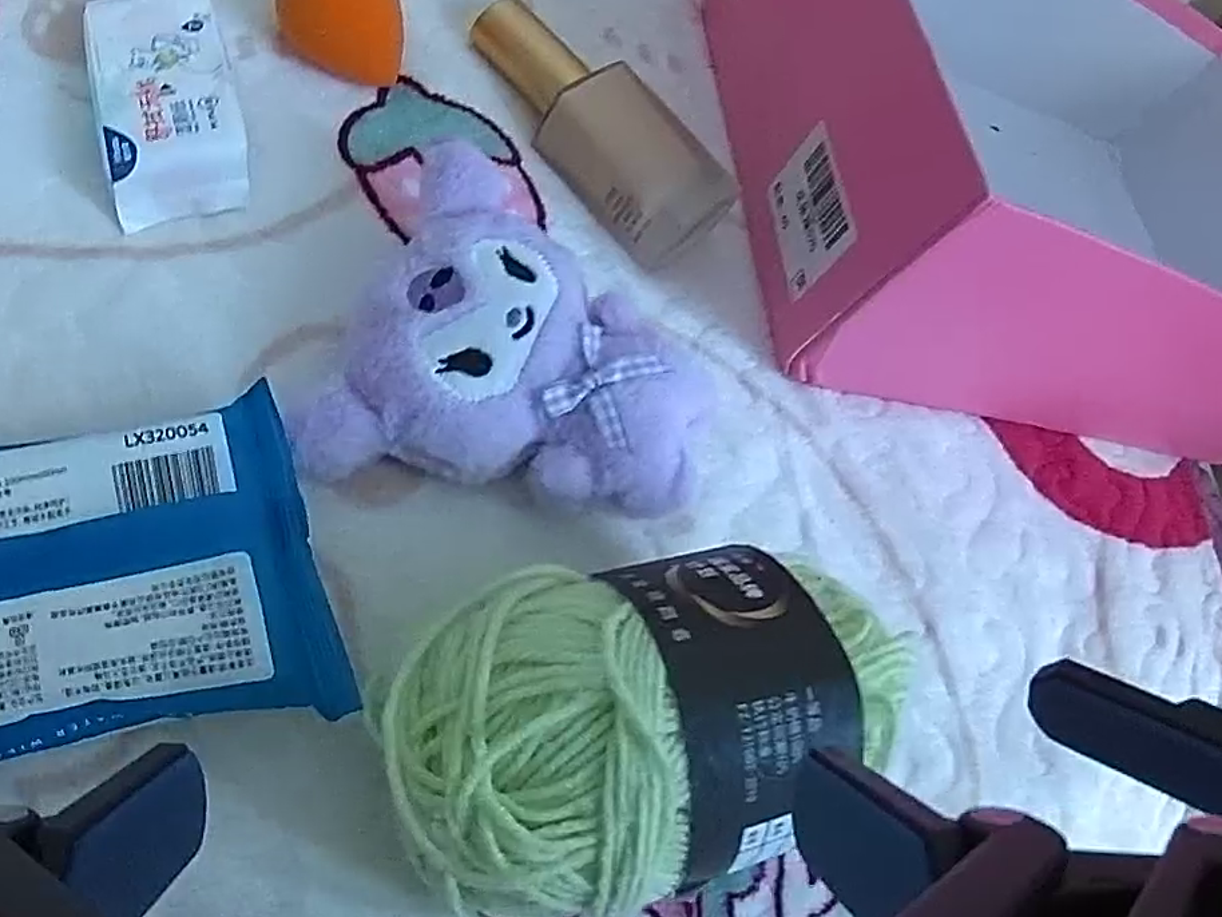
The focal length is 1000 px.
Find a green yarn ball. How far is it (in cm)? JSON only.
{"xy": [530, 729], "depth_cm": 18.2}
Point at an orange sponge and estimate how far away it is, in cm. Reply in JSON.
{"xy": [336, 4], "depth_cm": 28.6}
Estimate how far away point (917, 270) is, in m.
0.26
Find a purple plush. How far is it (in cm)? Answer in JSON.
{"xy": [484, 366], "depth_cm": 24.6}
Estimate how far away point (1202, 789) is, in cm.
14.5
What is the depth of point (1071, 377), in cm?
31.3
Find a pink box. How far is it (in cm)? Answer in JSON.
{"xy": [1094, 253], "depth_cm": 24.0}
